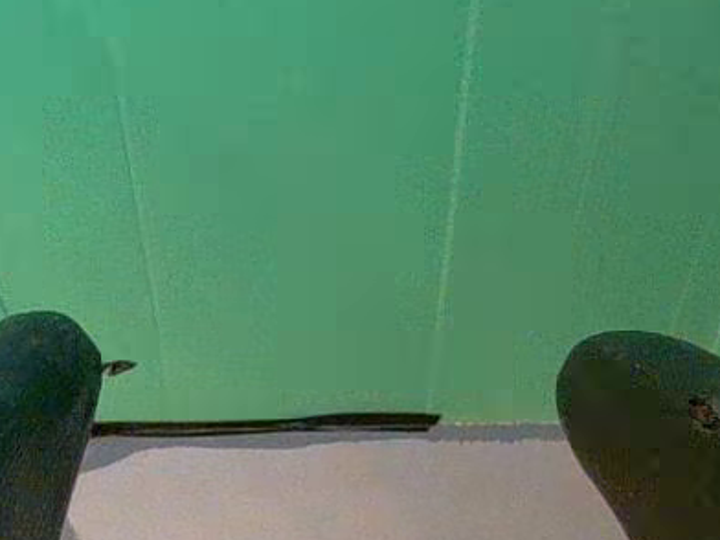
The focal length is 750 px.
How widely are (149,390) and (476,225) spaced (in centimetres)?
15.9

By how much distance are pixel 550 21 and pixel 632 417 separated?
18.6 cm

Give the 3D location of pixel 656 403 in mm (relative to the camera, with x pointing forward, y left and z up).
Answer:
(84, -32, -15)

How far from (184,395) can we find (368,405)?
0.083 metres

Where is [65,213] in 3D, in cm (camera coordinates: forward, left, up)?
(27.4, 11.2, 2.1)

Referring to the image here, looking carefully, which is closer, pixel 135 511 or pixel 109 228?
pixel 109 228

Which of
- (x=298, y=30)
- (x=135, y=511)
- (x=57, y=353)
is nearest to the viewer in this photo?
(x=57, y=353)

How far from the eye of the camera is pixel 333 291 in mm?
300

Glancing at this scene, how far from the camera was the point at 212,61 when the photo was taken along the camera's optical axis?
0.807 ft

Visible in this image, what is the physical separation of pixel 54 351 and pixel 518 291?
0.240m

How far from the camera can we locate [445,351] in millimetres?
319

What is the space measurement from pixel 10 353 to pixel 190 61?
0.185 metres

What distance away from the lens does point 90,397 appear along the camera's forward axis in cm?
9.4

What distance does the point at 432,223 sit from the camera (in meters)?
0.284

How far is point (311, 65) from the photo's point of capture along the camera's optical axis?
9.81 inches

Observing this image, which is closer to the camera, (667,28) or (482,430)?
(667,28)

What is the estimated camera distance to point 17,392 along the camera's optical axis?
0.073 meters

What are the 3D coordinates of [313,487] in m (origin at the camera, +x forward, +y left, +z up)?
(0.368, 0.024, -0.109)

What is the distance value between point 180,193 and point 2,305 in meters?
0.096

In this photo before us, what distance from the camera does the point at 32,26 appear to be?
236 mm

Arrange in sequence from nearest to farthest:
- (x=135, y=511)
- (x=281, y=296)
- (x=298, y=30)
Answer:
(x=298, y=30)
(x=281, y=296)
(x=135, y=511)

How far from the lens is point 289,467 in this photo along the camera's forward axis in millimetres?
358
